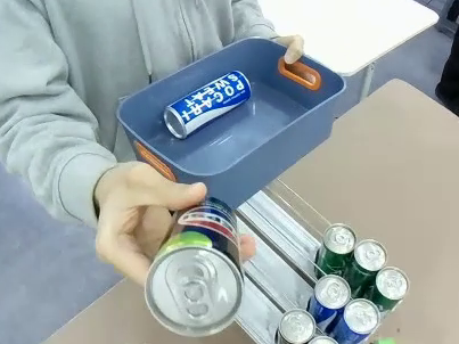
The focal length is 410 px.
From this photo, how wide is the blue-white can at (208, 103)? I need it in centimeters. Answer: about 4.9 centimeters
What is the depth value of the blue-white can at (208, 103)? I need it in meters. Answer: about 0.567 meters
